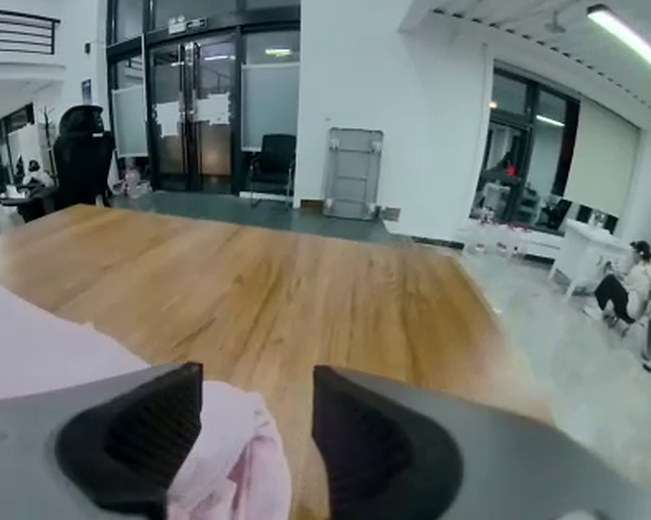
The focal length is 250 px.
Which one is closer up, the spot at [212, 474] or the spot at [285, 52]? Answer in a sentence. From the camera's viewpoint, the closer of the spot at [212, 474] and the spot at [285, 52] is the spot at [212, 474].
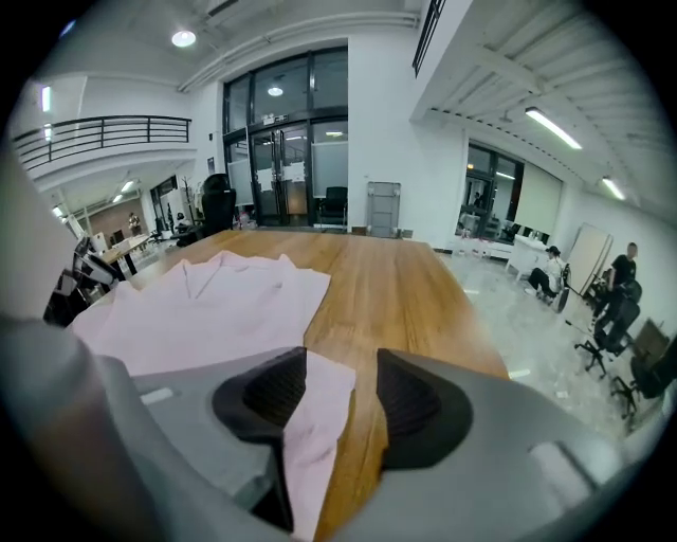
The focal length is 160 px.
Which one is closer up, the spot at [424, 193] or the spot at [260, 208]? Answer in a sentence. From the camera's viewpoint, the closer of the spot at [424, 193] and the spot at [260, 208] is the spot at [424, 193].
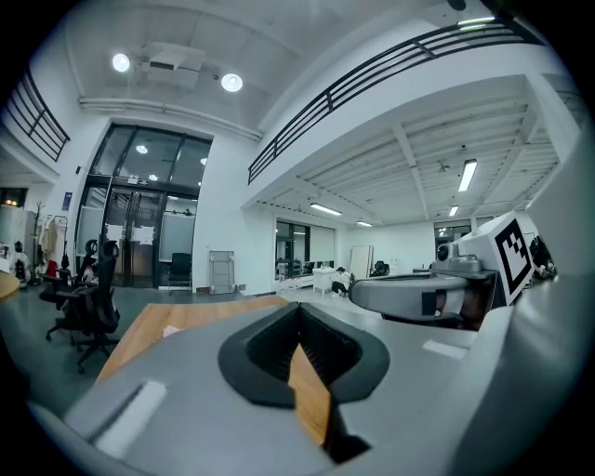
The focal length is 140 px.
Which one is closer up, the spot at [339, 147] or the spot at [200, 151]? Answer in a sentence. From the camera's viewpoint, the closer of the spot at [339, 147] and the spot at [200, 151] is the spot at [339, 147].
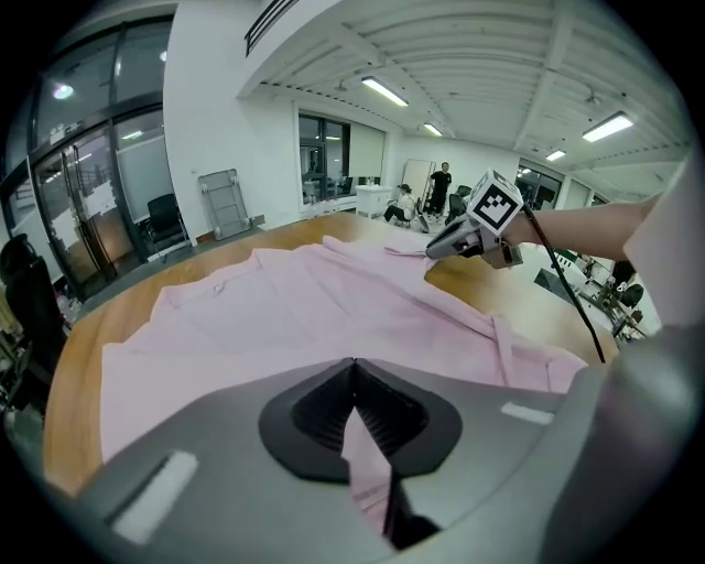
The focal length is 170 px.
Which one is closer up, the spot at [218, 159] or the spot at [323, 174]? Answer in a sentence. From the camera's viewpoint, the closer of the spot at [218, 159] and the spot at [323, 174] is the spot at [218, 159].
